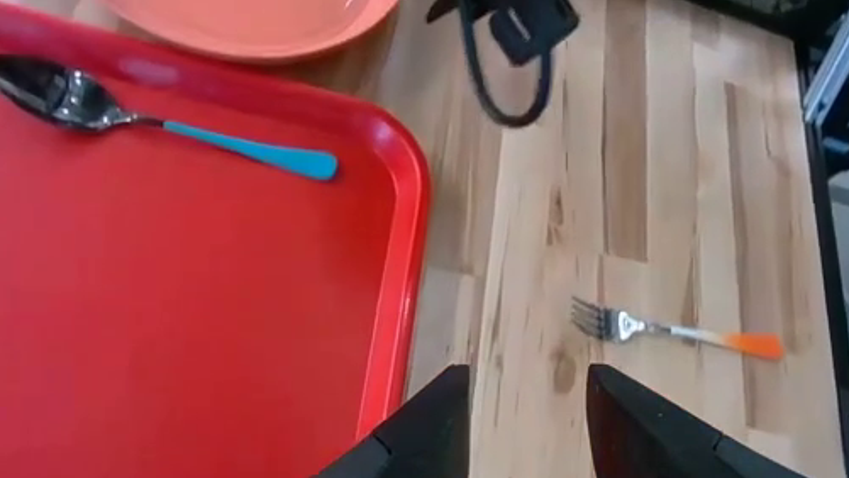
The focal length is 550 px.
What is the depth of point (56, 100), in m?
0.327
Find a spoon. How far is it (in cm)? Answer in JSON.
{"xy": [53, 90], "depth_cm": 32.7}
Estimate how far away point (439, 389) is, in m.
0.093
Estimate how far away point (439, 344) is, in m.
0.372
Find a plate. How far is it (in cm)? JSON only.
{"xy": [265, 22], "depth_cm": 41.1}
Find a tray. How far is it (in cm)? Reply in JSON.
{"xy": [178, 283], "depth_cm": 33.3}
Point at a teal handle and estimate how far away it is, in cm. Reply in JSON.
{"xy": [309, 163], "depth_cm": 37.9}
